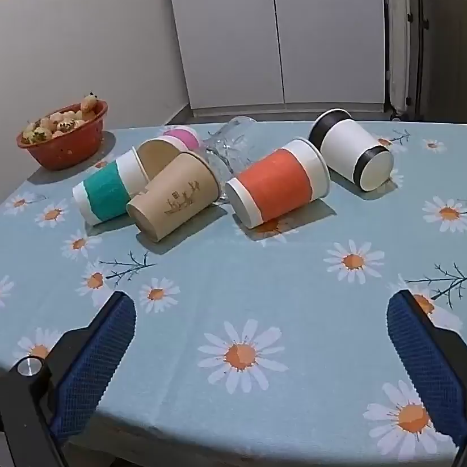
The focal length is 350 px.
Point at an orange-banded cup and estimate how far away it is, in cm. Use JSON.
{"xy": [278, 182], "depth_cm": 33.4}
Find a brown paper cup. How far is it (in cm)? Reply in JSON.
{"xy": [175, 194], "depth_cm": 34.5}
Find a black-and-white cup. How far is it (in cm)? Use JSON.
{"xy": [352, 149], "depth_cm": 37.5}
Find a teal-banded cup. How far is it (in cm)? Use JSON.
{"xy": [110, 189], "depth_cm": 37.1}
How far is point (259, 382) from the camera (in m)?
0.223
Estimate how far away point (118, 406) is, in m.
0.210
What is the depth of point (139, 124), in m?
1.386
